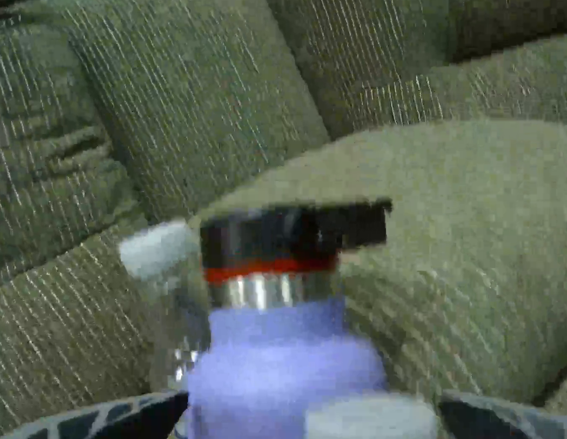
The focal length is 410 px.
Input: Where in the image can you see a flask? If it isn't there, say 'NOT_FOUND'.
Output: (272, 394)
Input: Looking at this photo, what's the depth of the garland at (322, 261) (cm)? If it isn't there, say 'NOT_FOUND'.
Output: NOT_FOUND
